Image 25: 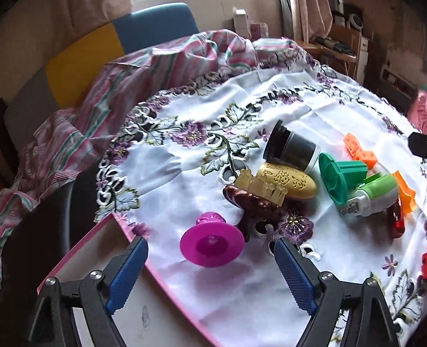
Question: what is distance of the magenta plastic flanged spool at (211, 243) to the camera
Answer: 14.6 centimeters

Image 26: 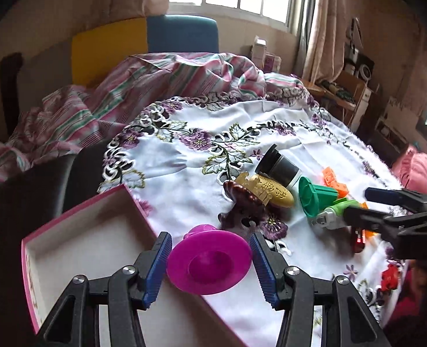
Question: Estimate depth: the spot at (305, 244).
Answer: 20.2 centimeters

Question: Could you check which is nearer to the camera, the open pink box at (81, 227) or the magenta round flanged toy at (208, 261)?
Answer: the magenta round flanged toy

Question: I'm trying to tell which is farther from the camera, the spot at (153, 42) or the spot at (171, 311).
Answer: the spot at (153, 42)

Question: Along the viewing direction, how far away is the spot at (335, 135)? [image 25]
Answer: 25.4 centimeters

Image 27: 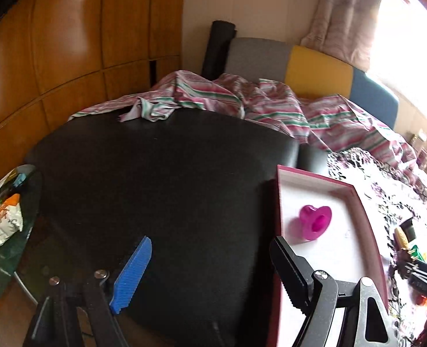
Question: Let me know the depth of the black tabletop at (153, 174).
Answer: 32.1 centimeters

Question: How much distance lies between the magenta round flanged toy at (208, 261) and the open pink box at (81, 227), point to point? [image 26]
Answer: 18.4 centimeters

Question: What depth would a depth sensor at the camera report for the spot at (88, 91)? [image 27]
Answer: 67.5 centimeters

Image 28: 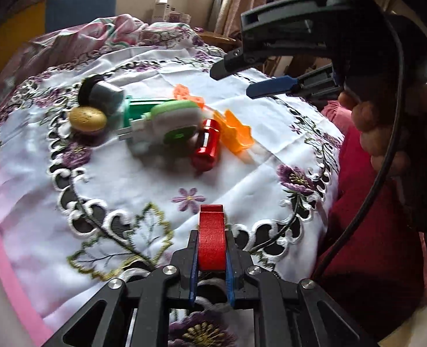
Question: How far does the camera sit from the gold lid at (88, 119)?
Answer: 16.8 centimeters

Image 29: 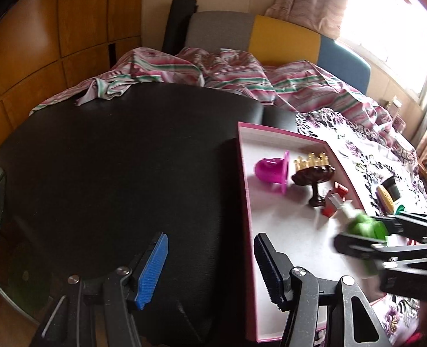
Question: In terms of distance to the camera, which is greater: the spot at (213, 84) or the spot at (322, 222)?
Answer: the spot at (213, 84)

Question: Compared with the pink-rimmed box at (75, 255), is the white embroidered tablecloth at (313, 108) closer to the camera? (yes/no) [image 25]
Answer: no

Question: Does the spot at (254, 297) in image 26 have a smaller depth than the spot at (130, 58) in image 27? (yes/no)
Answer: yes

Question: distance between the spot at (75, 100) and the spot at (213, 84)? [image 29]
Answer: 49.7 centimeters

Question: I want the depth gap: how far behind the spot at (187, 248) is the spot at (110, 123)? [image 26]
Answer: 35.8 centimeters

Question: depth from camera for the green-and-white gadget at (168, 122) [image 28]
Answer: 16.4 centimeters

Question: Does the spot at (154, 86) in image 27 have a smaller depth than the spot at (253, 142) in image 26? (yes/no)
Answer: no

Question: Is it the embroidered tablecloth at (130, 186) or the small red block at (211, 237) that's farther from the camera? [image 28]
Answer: the embroidered tablecloth

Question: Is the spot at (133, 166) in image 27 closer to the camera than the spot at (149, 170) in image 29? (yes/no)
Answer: no

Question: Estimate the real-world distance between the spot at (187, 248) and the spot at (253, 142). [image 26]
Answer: 30.3 centimeters

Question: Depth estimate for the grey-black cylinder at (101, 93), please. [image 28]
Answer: 18.9 centimeters

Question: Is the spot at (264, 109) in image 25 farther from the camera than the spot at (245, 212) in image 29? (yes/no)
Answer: yes

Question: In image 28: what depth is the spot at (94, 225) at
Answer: 11.9 centimeters

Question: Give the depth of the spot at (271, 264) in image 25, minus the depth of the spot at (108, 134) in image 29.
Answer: -15.2 centimeters

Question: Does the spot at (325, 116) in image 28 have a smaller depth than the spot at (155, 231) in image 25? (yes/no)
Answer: no

